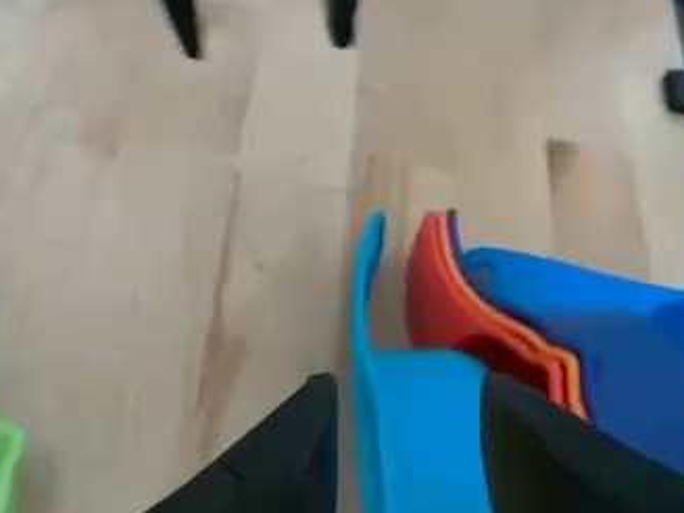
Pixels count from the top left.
end effector aim correction toward the light blue cup seen at (422, 470) - 0.7 centimeters to the right and 4.4 centimeters down
fingertip plane to the light blue cup seen at (422, 470) - 5.0 centimeters
